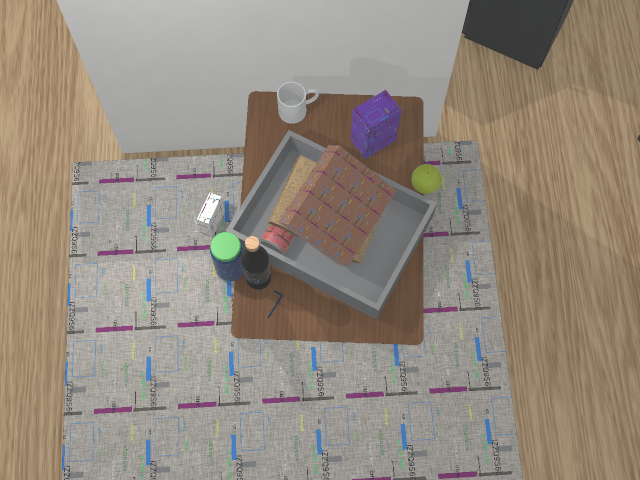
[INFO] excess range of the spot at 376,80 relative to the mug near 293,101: 0.4 metres
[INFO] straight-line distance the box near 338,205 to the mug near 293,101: 0.4 metres
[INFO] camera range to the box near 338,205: 2.1 metres
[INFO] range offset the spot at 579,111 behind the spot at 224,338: 1.0 metres
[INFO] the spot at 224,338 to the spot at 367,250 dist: 0.4 metres
